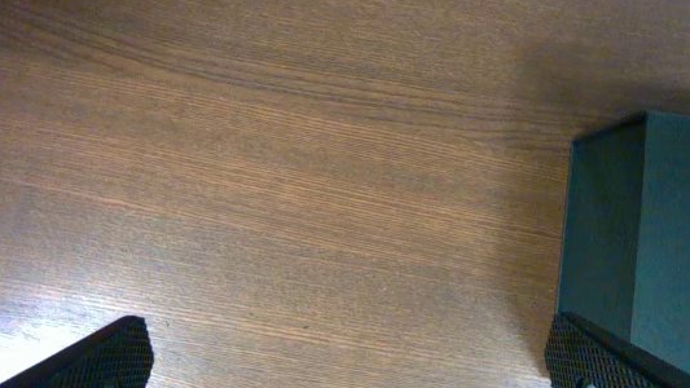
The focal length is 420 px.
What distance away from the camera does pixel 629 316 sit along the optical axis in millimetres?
229

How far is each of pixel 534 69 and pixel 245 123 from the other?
0.228 m

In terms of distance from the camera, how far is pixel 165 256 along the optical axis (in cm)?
31.6

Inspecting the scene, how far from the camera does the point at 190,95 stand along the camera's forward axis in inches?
12.80

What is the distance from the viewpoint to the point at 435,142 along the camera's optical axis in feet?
1.047

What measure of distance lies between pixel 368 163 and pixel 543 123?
138 mm

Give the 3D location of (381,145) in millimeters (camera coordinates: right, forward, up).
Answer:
(28, 320, 37)

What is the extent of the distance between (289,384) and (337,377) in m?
0.035

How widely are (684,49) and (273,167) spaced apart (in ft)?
1.100

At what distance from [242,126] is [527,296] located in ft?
0.819

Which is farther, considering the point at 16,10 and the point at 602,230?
the point at 16,10

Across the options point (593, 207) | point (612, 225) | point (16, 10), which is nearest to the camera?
point (612, 225)

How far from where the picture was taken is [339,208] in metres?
0.317

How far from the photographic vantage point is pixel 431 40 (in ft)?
1.068

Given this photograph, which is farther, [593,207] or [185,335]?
[185,335]

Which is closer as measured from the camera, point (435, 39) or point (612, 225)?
point (612, 225)

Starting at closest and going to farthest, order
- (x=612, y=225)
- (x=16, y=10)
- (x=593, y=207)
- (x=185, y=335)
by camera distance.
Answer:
(x=612, y=225) → (x=593, y=207) → (x=185, y=335) → (x=16, y=10)

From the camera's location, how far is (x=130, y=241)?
0.318 metres

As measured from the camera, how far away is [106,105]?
1.069 feet

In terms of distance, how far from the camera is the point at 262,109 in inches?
12.73

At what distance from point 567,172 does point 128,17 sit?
1.190 ft

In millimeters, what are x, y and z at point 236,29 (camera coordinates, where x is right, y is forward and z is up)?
(-85, 329, 130)

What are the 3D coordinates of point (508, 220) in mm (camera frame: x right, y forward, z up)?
(123, 314, -20)
